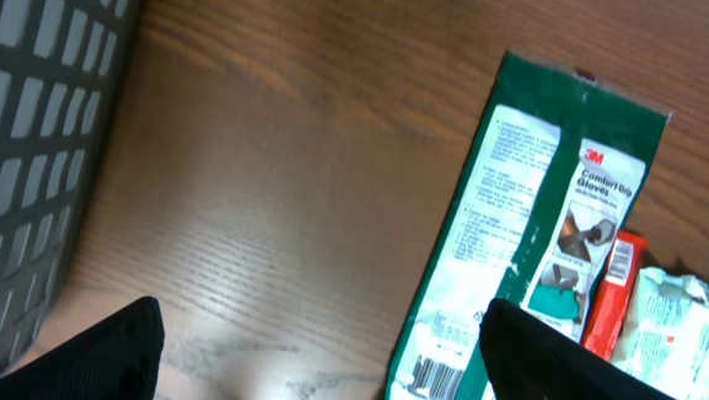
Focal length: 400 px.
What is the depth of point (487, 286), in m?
0.30
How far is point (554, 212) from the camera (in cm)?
29.0
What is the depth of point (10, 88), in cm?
15.8
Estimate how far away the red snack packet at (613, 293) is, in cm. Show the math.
Actual size ≈ 2.2 cm
Edge pixels: (599, 289), (628, 299)
Size in the image = sqrt((628 - 599)^2 + (299 - 289)^2) = 31 px
Distance from the camera = focal length * actual size / size in the image = 400 * 2.2 / 31 = 28.4 cm
